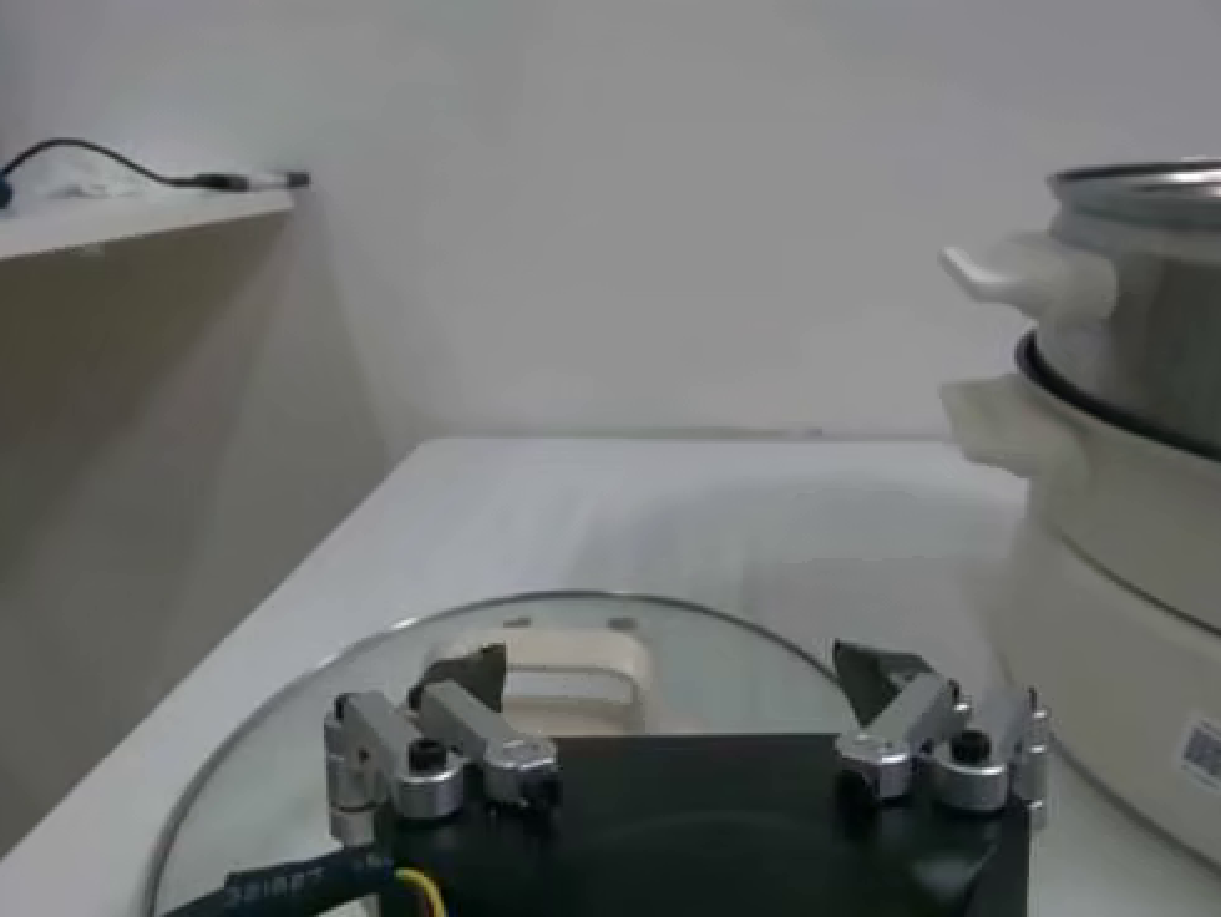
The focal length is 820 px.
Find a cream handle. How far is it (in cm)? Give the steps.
Position in the image: (1035, 275)
Opposite edges: (950, 276), (1115, 276)
Size in the image = 1115 - 950 = 165 px
Physical size: about 5.3 cm
Depth = focal length * physical size / size in the image = 820 * 5.3 / 165 = 26.3 cm
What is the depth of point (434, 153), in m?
0.640
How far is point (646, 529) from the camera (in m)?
0.537
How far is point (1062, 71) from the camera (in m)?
0.559
